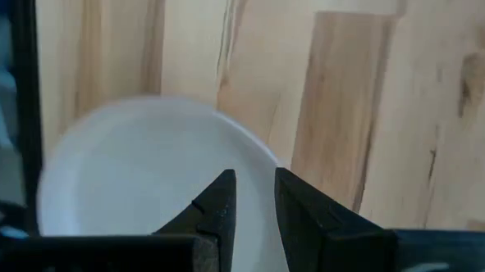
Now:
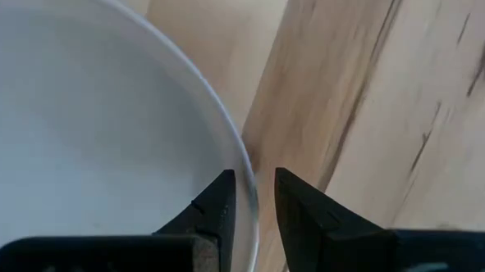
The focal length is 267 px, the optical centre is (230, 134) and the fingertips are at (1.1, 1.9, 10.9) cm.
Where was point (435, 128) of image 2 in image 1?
[439, 144]
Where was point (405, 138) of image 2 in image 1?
[416, 155]
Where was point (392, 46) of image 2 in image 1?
[387, 93]
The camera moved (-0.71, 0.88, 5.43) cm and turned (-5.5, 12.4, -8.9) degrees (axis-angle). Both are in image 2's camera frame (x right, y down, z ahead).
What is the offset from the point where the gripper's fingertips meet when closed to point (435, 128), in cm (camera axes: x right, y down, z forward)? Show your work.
Same point in image 1: (439, 144)
Lens distortion: small
With the camera's turn undone = (439, 144) rotated by (5.5, -12.4, 8.9) degrees = (356, 143)
Shift in x = 356 − 435 = -79 px
Pixels from centre = 356 − 230 = 126 px
Depth = (focal length × move right − pixels from centre × move ahead) / shift = (267 × (-0.71) − 126 × 5.43) / (-79) = (-189.57 − 684.18) / (-79) = -873.75 / (-79) = 11.1 cm
Right of the camera = (x − centre x) × depth / focal length = (435 − 230) × 11.1 / 267 = 8.5 cm
Down from the camera = (y − centre y) × depth / focal length = (128 − 134) × 11.1 / 267 = -0.2 cm
From the fingertips = (right, down, depth) − fingertips = (8.5, -0.2, 11.1) − (1.1, 1.9, 10.9) = (7.4, -2.1, 0.2) cm
Is that point where the fingertips would close? no
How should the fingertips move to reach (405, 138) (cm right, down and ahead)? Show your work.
Same point in image 1: (416, 155)
Lens distortion: small
With the camera's turn undone = (416, 155) rotated by (5.5, -12.4, 8.9) degrees = (337, 149)
Shift in x = 337 − 405 = -68 px
Pixels from centre = 337 − 230 = 107 px
Depth = (focal length × move right − pixels from centre × move ahead) / shift = (267 × (-0.71) − 107 × 5.43) / (-68) = (-189.57 − 581.01) / (-68) = -770.58 / (-68) = 11.3 cm
Right of the camera = (x − centre x) × depth / focal length = (405 − 230) × 11.3 / 267 = 7.4 cm
Down from the camera = (y − centre y) × depth / focal length = (138 − 134) × 11.3 / 267 = 0.2 cm
From the fingertips = (right, down, depth) − fingertips = (7.4, 0.2, 11.3) − (1.1, 1.9, 10.9) = (6.3, -1.7, 0.4) cm
Is that point where the fingertips would close? no
